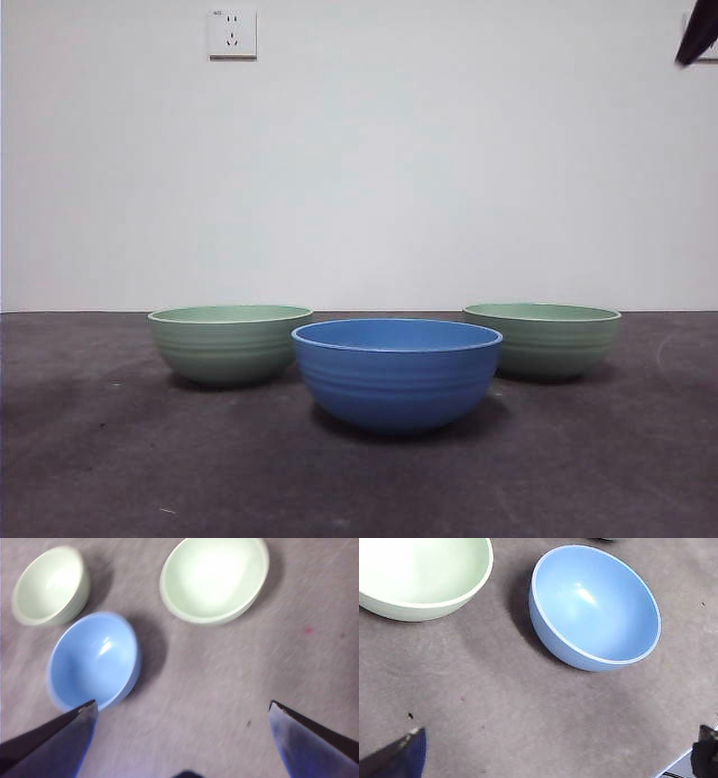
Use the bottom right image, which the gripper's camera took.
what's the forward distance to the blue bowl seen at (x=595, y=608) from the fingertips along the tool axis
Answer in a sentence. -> In the gripper's forward direction, the gap from the tips to the blue bowl seen at (x=595, y=608) measures 33.6 cm.
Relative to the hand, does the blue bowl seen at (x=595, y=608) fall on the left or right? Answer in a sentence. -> The lateral correction needed for the blue bowl seen at (x=595, y=608) is to the right.
